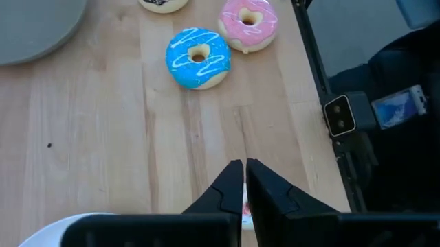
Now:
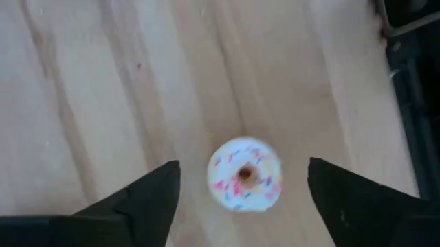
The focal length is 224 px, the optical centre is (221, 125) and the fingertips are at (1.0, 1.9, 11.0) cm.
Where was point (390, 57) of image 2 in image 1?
[335, 149]
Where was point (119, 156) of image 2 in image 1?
[176, 186]
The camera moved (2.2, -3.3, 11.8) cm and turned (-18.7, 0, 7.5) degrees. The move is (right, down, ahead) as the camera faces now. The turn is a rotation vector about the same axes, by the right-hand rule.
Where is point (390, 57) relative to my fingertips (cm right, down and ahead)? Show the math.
In image 1: (335, 149)
Lens distortion: small
Corrected for the turn = (335, 149) rotated by (18.7, 0, -7.5) degrees = (336, 59)
Disparity in x = 336 − 390 = -54 px
Pixels from centre = 336 − 221 = 115 px
Depth = (focal length × move right − pixels from centre × move ahead) ÷ disparity = (224 × 2.2 − 115 × 11.8) ÷ (-54) = (492.8 − 1357) ÷ (-54) = -864.2 ÷ (-54) = 16.0 cm
Right of the camera ≈ 12.3 cm
Down from the camera ≈ -5.0 cm
From the fingertips = (right, down, depth) − fingertips = (12.3, -5.0, 16.0) − (1.0, 1.9, 11.0) = (11.3, -6.9, 5.0) cm
Between the fingers? no
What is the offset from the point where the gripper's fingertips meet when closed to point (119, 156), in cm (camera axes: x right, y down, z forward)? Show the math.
In image 1: (176, 186)
Lens distortion: small
Corrected for the turn = (176, 186) rotated by (18.7, 0, -7.5) degrees = (181, 117)
Disparity in x = 181 − 119 = 62 px
Pixels from centre = 181 − 221 = -40 px
Depth = (focal length × move right − pixels from centre × move ahead) ÷ disparity = (224 × 2.2 − (-40) × 11.8) ÷ 62 = (492.8 − (-472)) ÷ 62 = 964.8 ÷ 62 = 15.6 cm
Right of the camera = (x − centre x) × depth ÷ focal length = (119 − 221) × 15.6 ÷ 224 = -7.1 cm
Down from the camera = (y − centre y) × depth ÷ focal length = (156 − 125) × 15.6 ÷ 224 = 2.2 cm
From the fingertips = (right, down, depth) − fingertips = (-7.1, 2.2, 15.6) − (1.0, 1.9, 11.0) = (-8.1, 0.3, 4.6) cm
Between the fingers? no
